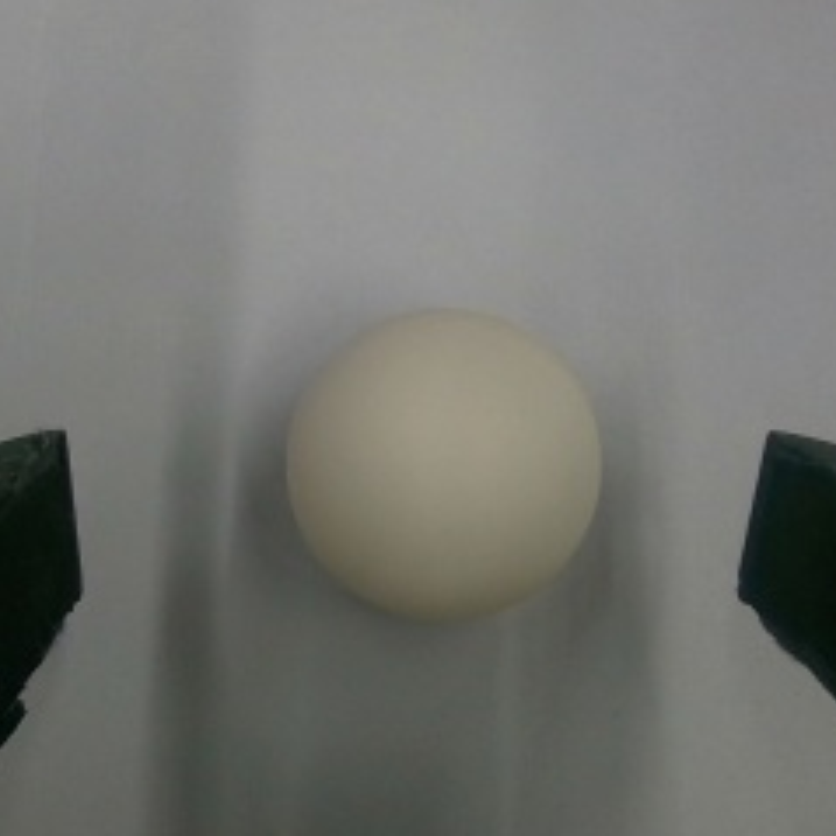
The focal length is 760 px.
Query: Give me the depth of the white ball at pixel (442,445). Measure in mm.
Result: Roughly 87 mm
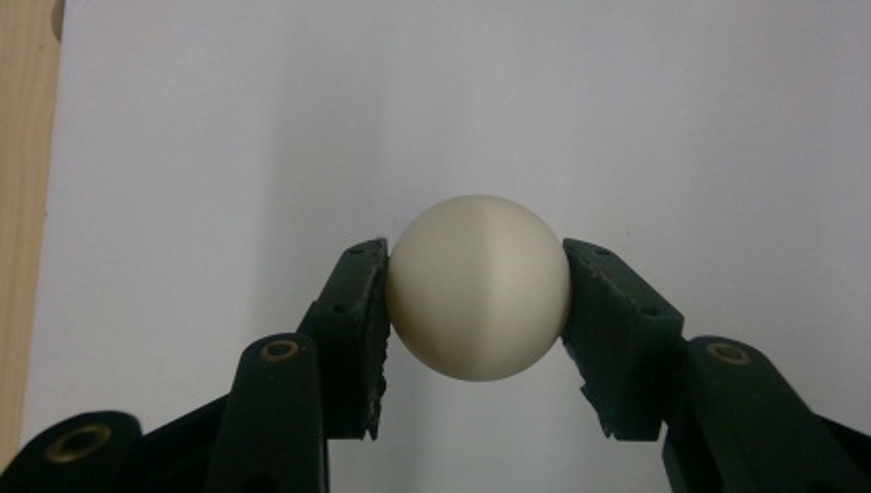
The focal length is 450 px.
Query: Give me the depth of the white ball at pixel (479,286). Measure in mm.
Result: Roughly 75 mm
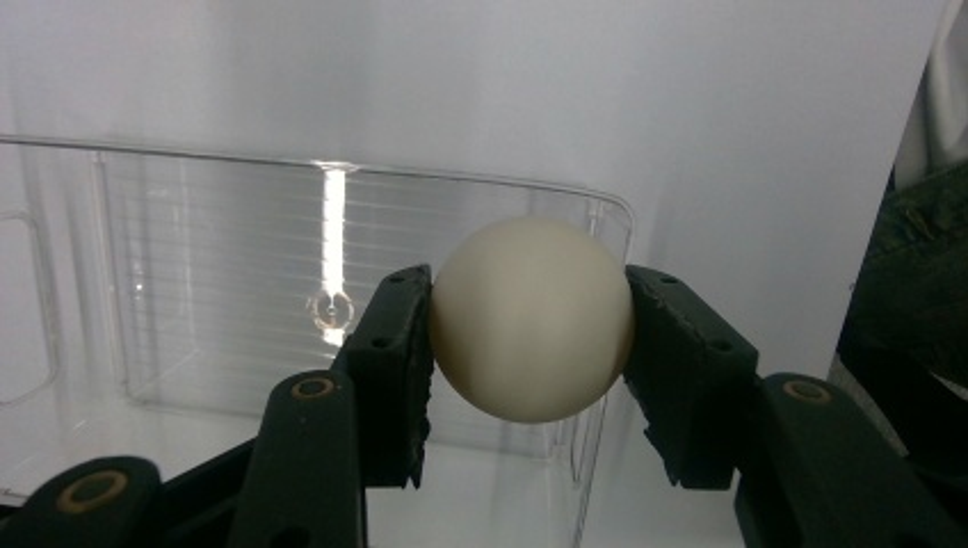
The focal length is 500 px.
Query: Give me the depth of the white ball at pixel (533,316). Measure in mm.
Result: Roughly 78 mm
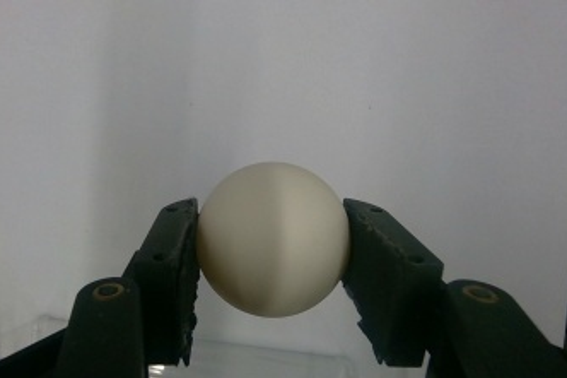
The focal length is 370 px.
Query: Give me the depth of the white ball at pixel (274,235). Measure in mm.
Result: Roughly 75 mm
